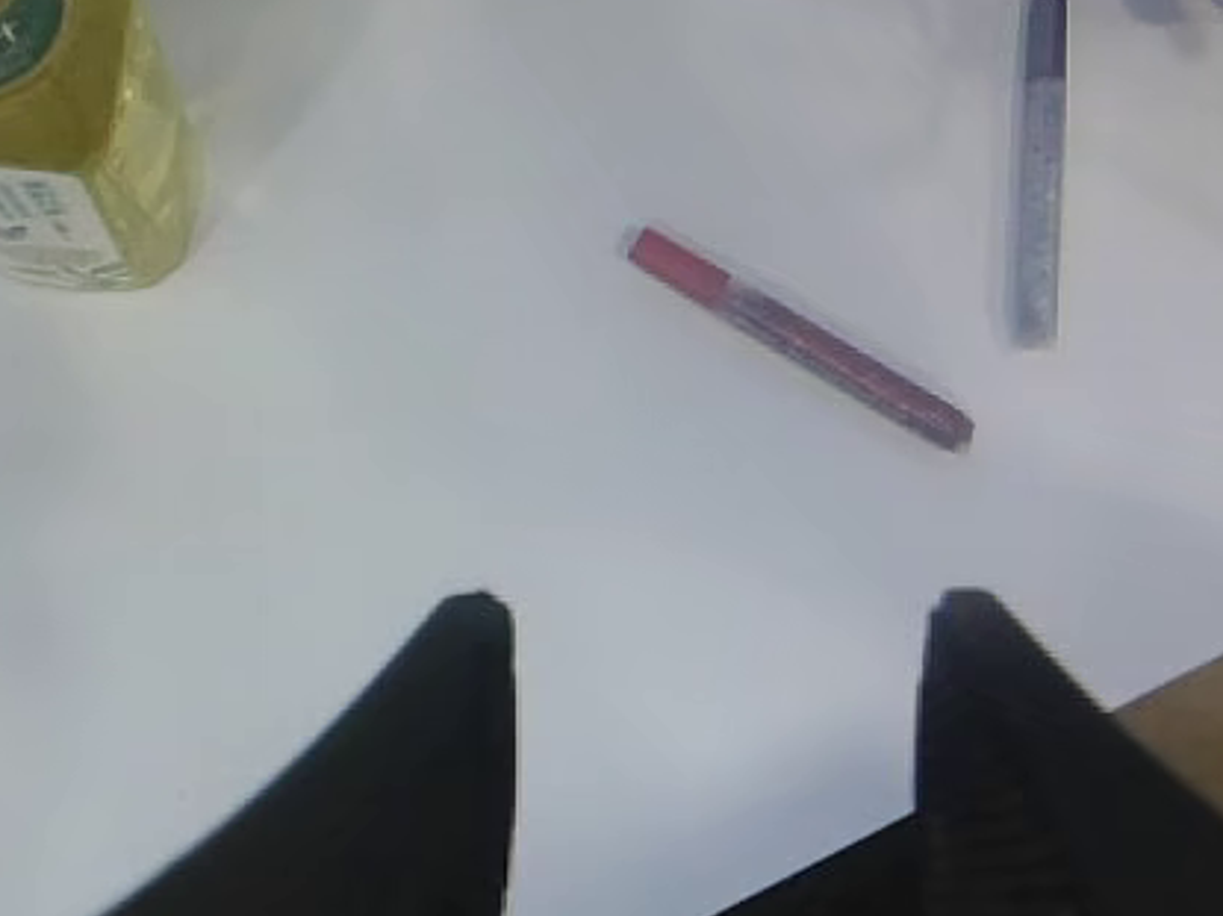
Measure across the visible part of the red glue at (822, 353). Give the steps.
Physical span ~ 13.4 cm
Edge pixels: (628, 235), (971, 443)
Apparent span = sqrt((971 - 628)**2 + (443 - 235)**2) = 401 px
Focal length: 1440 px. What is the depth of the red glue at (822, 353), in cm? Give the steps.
Distance = focal length * physical span / apparent span = 1440 * 13.4 / 401 = 48.1 cm
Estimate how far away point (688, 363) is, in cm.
47.8
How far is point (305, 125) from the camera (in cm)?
46.9
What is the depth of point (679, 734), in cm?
45.3
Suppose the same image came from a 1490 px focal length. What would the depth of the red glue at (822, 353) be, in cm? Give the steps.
Distance = focal length * physical span / apparent span = 1490 * 13.4 / 401 = 49.8 cm
